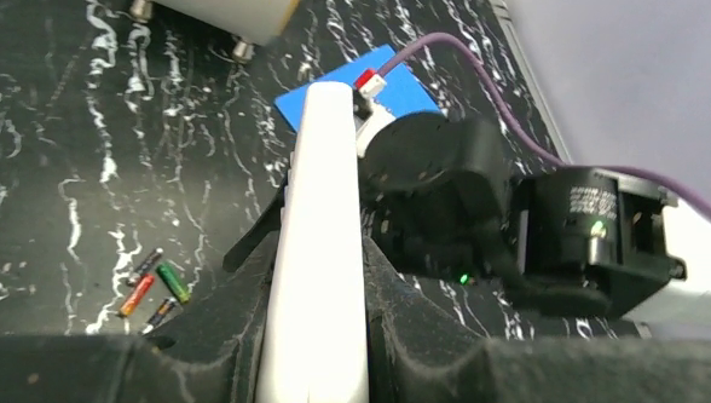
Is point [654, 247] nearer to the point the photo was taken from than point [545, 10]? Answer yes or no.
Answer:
yes
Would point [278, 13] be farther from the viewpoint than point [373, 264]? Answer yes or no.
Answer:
yes
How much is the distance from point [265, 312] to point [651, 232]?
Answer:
approximately 27.1 centimetres
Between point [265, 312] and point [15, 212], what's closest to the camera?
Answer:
point [265, 312]
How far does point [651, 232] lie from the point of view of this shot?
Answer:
approximately 30.1 centimetres
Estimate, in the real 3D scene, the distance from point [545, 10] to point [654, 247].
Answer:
approximately 82.7 centimetres
